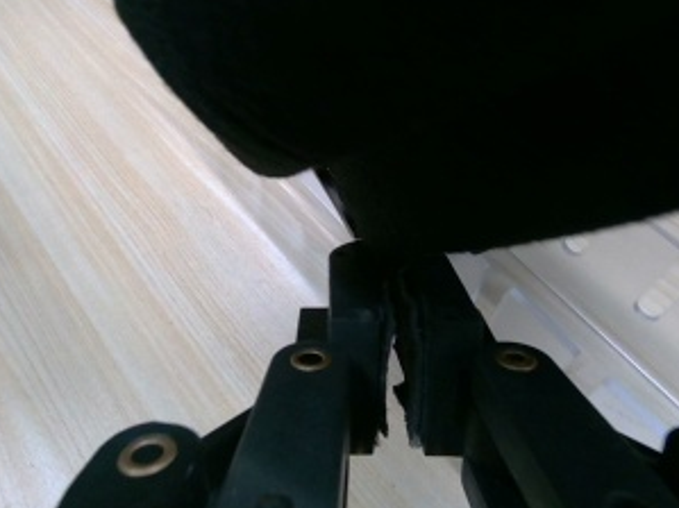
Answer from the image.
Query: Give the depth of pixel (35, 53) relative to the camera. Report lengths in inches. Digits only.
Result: 12.0
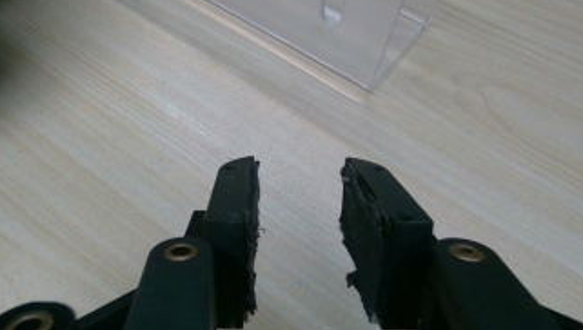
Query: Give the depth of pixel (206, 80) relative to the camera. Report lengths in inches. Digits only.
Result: 7.6
